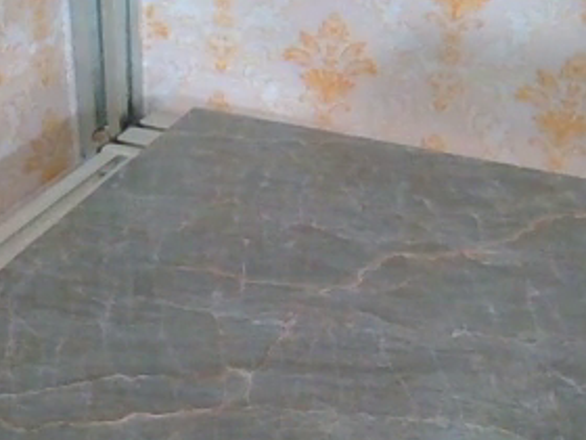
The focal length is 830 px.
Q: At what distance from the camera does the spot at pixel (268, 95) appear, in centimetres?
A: 53.7 centimetres.
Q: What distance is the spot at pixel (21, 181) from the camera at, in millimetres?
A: 506 millimetres.
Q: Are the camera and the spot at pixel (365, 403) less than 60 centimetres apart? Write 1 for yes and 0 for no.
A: 1
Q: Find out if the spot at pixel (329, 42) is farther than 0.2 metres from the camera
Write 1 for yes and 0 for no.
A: 1
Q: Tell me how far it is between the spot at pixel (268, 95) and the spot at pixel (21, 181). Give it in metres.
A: 0.164 metres.
